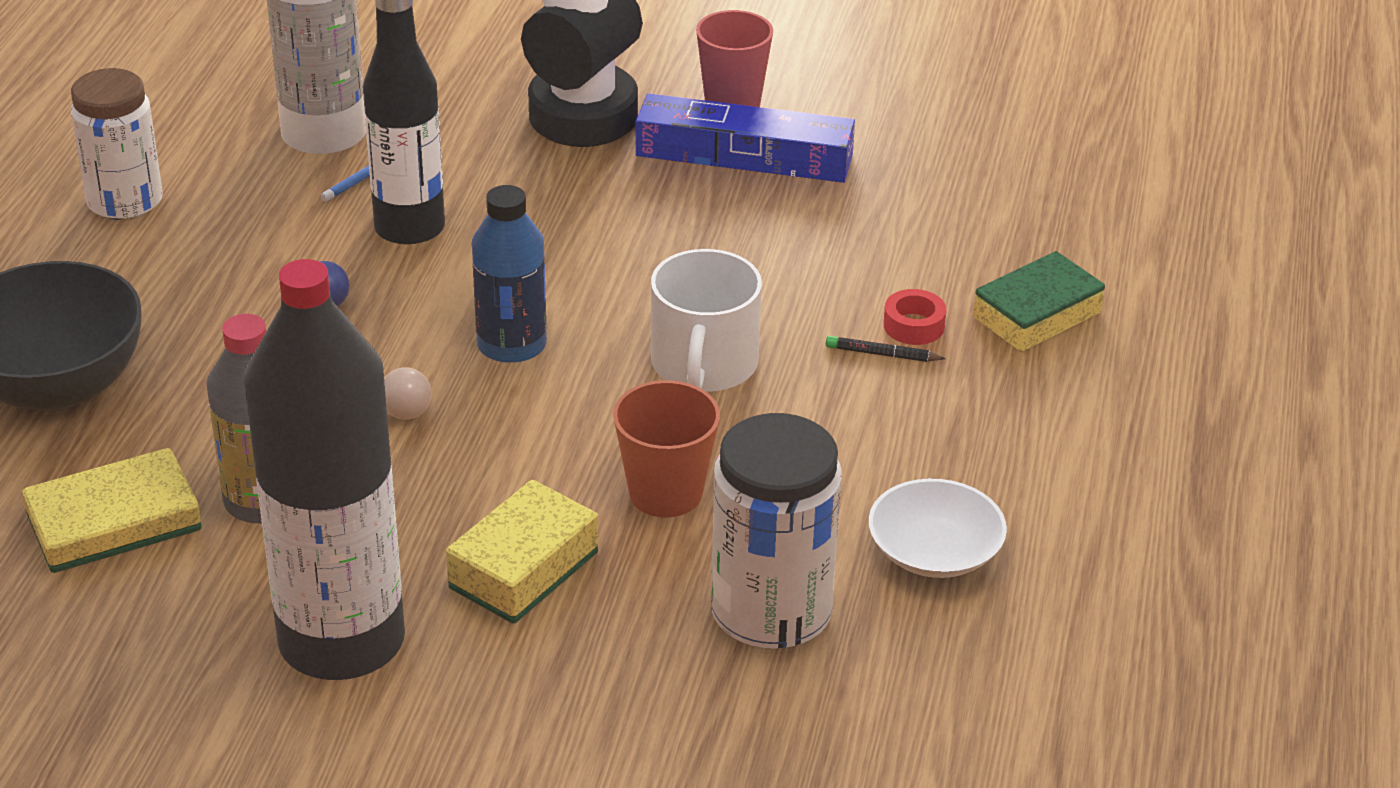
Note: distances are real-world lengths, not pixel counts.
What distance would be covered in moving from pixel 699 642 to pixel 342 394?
1.089ft

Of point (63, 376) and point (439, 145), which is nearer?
point (63, 376)

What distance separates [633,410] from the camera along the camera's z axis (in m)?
1.83

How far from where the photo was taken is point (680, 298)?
1979 millimetres

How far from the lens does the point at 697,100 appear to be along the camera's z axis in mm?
2195

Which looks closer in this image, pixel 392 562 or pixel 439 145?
pixel 392 562

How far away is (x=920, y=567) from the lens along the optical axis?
1.75m

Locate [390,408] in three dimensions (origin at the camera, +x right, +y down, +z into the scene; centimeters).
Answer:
(-23.5, 1.1, 188.8)

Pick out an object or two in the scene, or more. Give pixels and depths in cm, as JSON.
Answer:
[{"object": "mug", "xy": [701, 336], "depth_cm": 188.7}, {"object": "bottle", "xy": [509, 279], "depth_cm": 191.2}]

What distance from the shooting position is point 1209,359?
198.2 centimetres

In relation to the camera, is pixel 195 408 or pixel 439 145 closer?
pixel 195 408

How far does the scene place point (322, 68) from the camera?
213.4cm

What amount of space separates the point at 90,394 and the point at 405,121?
33.8cm

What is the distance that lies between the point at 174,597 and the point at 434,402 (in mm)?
274

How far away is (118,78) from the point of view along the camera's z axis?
206.1 centimetres

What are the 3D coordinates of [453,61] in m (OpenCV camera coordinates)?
(-0.229, -0.308, 2.310)

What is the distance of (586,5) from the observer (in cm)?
213.9

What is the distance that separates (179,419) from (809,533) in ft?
1.76
